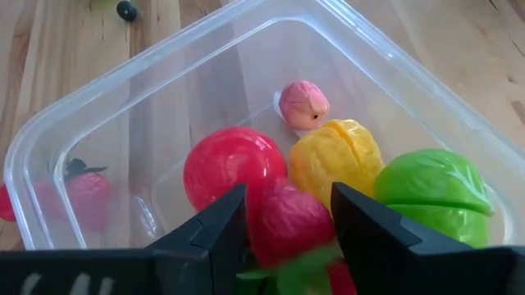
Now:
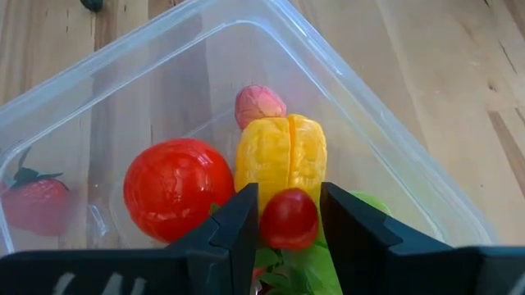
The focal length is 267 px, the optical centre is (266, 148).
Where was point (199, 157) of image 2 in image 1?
[257, 142]
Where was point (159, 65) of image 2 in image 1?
[194, 68]
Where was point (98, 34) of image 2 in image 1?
[133, 41]
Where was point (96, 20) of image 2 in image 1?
[131, 29]
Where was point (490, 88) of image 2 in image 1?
[510, 80]
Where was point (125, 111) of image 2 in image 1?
[163, 111]
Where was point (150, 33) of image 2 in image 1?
[184, 39]
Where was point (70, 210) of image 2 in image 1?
[113, 206]
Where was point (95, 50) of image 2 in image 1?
[130, 56]
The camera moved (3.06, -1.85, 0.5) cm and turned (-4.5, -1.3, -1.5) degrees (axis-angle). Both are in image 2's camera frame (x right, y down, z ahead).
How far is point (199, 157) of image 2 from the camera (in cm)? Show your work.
Same point in image 1: (257, 142)
Lens distortion: small
Without the rotation = (257, 142) rotated by (4.5, 1.3, 1.5) degrees = (263, 121)
Shift in x = 263 − 199 = 64 px
Pixels from centre = 263 − 266 = -3 px
Depth = (focal length × move right − pixels from centre × move ahead) / shift = (267 × 3.06 − (-3) × 0.5) / 64 = (817.02 − (-1.5)) / 64 = 818.52 / 64 = 12.8 cm
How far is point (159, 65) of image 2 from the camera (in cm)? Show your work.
Same point in image 1: (194, 68)
Lens distortion: small
Without the rotation = (194, 68) rotated by (4.5, 1.3, 1.5) degrees = (201, 43)
Shift in x = 201 − 159 = 42 px
Pixels from centre = 201 − 266 = -65 px
Depth = (focal length × move right − pixels from centre × move ahead) / shift = (267 × 3.06 − (-65) × 0.5) / 42 = (817.02 − (-32.5)) / 42 = 849.52 / 42 = 20.2 cm
